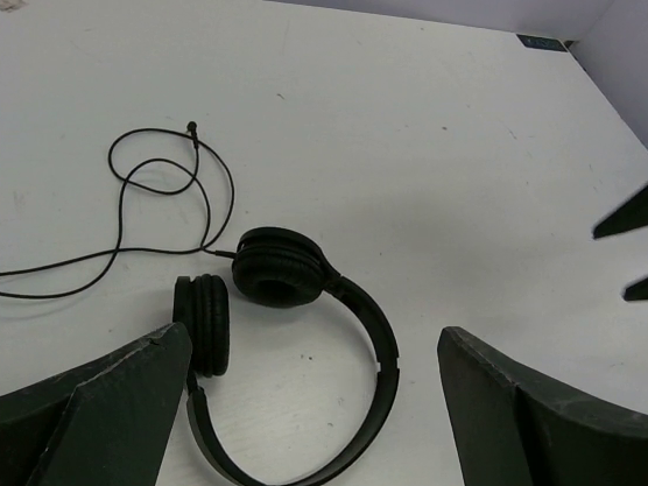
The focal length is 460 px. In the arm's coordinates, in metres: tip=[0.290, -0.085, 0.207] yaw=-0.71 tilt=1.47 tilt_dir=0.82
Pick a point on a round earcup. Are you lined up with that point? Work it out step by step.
Round earcup: pixel (201, 297)
Where the gripper would land if it went straight down: (226, 459)
Offset right in the image ≈ -0.035 m
Offset up in the image ≈ 0.082 m
Image right, in the arm's axes = (cos(yaw), sin(yaw)) = (cos(-0.71), sin(-0.71)) = (0.758, -0.652)
Image up, in the arm's axes = (-sin(yaw), cos(yaw)) = (0.652, 0.758)
Move = offset right · image right + offset up · image up = -0.035 · (0.758, -0.652) + 0.082 · (0.652, 0.758) = (0.027, 0.085) m
Target = tip + move = (0.290, -0.085) + (0.027, 0.085) = (0.317, 0.000) m
Distance to move = √(0.027² + 0.085²) = 0.089 m
Lined up (within 0.02 m)? 0.089 ≥ 0.02, so no
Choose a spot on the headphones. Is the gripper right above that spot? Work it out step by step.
Headphones: pixel (283, 270)
Where the gripper would land if it went straight down: (226, 459)
Offset right in the image ≈ 0.017 m
Offset up in the image ≈ 0.115 m
Image right, in the arm's axes = (cos(yaw), sin(yaw)) = (cos(-0.71), sin(-0.71)) = (0.758, -0.652)
Image up, in the arm's axes = (-sin(yaw), cos(yaw)) = (0.652, 0.758)
Move = offset right · image right + offset up · image up = 0.017 · (0.758, -0.652) + 0.115 · (0.652, 0.758) = (0.088, 0.076) m
Target = tip + move = (0.290, -0.085) + (0.088, 0.076) = (0.378, -0.009) m
Distance to move = √(0.088² + 0.076²) = 0.116 m
Lined up (within 0.02 m)? 0.116 ≥ 0.02, so no
